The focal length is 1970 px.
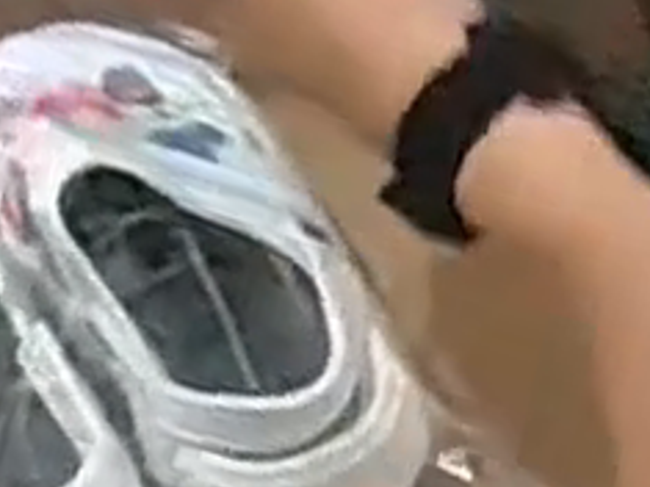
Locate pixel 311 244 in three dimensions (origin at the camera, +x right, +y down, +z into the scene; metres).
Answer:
(-0.005, 0.000, 0.707)

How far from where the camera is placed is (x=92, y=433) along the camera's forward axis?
26.09 inches

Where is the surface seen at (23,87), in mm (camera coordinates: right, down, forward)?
(-115, -60, 768)

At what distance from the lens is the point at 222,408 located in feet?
2.27

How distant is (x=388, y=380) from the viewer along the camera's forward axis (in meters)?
0.69

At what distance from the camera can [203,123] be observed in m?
0.76

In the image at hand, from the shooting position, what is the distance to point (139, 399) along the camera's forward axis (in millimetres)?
696

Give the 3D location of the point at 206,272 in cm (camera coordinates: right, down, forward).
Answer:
(-4.1, 1.0, 69.9)

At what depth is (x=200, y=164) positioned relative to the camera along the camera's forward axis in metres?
0.73

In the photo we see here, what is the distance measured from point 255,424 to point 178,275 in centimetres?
6.0

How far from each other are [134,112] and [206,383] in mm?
118

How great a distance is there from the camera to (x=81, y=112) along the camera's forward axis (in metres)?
0.75

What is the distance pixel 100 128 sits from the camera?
73.8 centimetres

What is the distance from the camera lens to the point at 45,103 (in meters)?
0.76
